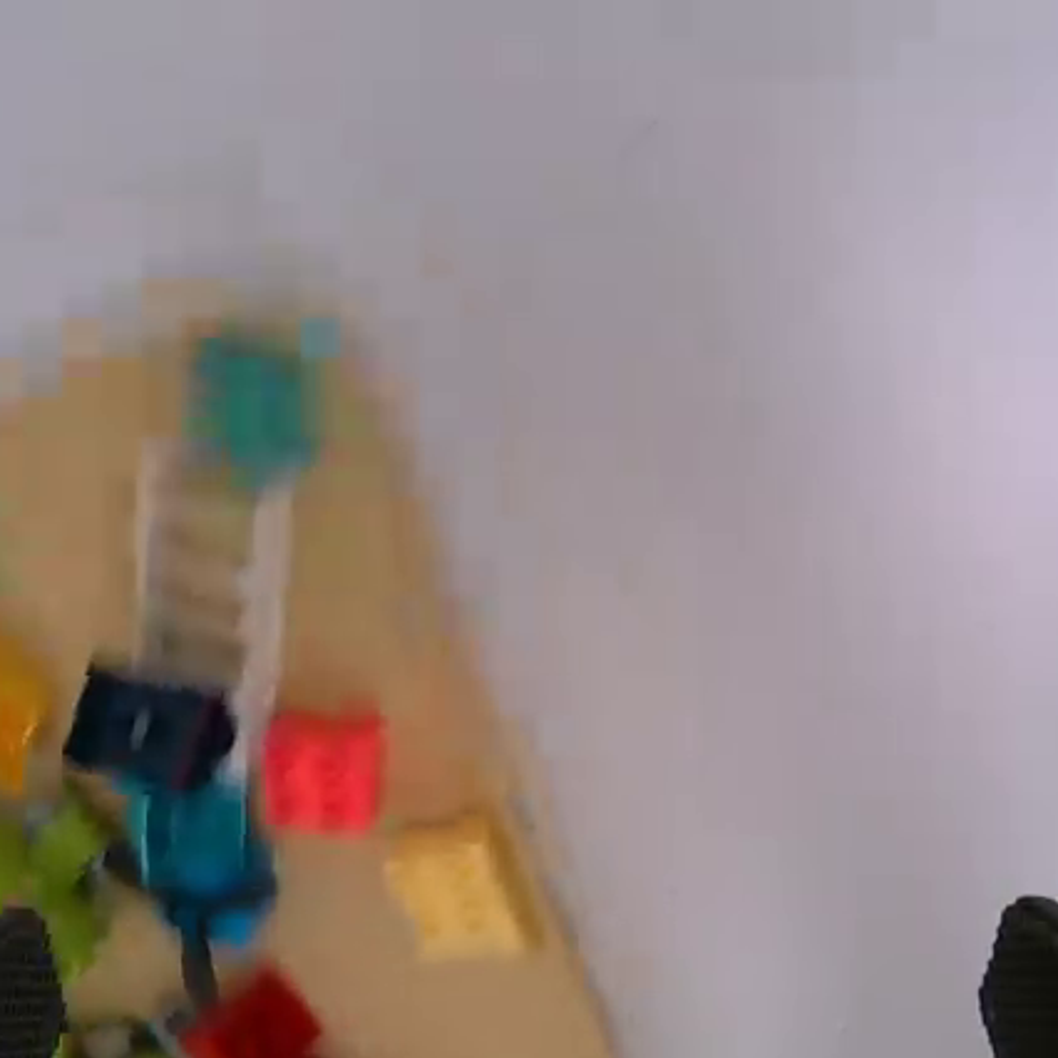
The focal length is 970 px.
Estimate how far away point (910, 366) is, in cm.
23.6
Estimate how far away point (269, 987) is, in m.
0.340
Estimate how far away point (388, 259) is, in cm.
25.8
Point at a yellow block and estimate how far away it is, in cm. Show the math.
Pixel: (453, 880)
Opposite edges: (434, 824), (477, 954)
Apparent span = sqrt((477 - 434)^2 + (954 - 824)^2) = 137 px
Physical span ≈ 4.3 cm
Distance from the camera = focal length * physical span / apparent span = 970 * 4.3 / 137 = 30.4 cm
